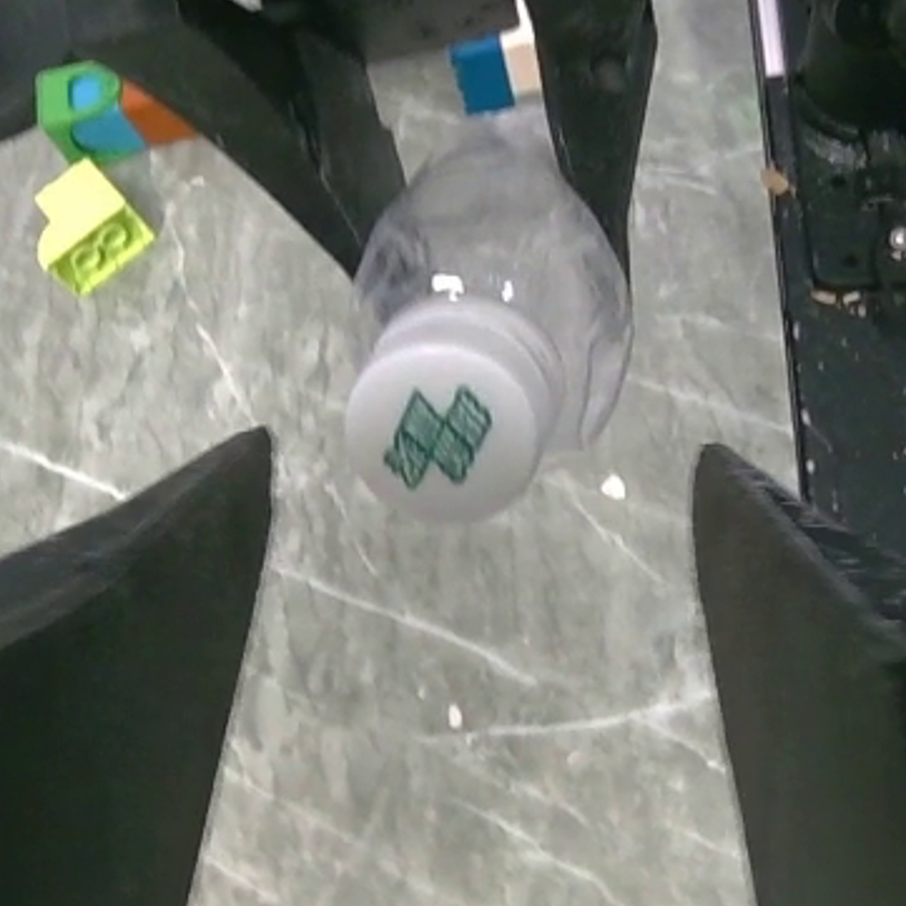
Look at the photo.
### Cutting the photo along a vertical line between the yellow-green block at 99,234 and the white cap at 455,402, which half, right or left, would the yellow-green block at 99,234 end up in?
left

### If this image were projected onto a thin screen and watched from behind the screen, would the white cap at 455,402 appear to the left or right of the yellow-green block at 99,234?
left

### If a torch held at the camera lights two identical objects, which ends up lit more weakly, the white cap at 455,402 or the yellow-green block at 99,234?
the yellow-green block

### At a constant speed, which of the yellow-green block at 99,234 or the white cap at 455,402 would the camera reach later if heading straight for it?
the yellow-green block

